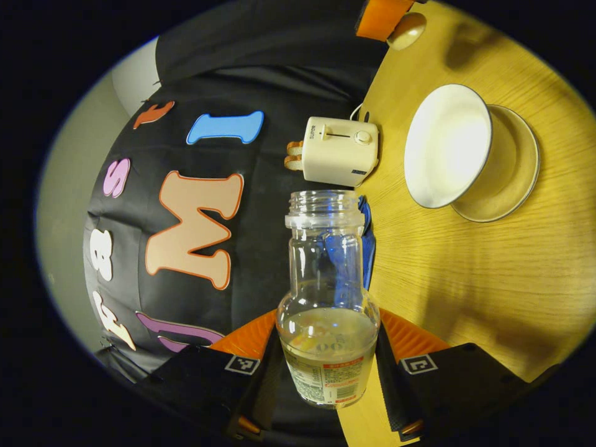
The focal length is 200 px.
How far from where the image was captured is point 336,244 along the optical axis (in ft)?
0.30

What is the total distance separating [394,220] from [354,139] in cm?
19.7

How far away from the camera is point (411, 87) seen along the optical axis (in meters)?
0.24

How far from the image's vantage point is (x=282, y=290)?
1.699ft

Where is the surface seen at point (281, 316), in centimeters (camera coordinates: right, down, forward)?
(-1.1, 5.9, 10.1)

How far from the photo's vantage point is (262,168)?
1.815 ft

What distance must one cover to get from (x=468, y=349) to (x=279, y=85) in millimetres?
833

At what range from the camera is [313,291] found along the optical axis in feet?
0.31

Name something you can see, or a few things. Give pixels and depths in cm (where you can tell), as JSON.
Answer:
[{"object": "uncovered teacup", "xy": [447, 146]}, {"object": "toaster", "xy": [339, 151], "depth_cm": 35.3}]

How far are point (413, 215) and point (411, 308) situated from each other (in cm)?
13.8

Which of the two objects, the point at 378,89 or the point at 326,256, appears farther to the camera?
the point at 378,89

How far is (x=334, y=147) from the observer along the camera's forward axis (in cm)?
35.2

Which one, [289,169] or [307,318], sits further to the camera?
[289,169]

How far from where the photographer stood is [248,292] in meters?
0.51

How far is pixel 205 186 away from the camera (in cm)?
53.4

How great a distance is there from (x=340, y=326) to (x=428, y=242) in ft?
0.56

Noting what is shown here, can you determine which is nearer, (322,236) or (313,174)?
(322,236)

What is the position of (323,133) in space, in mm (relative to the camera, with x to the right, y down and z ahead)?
(43, -196, 342)
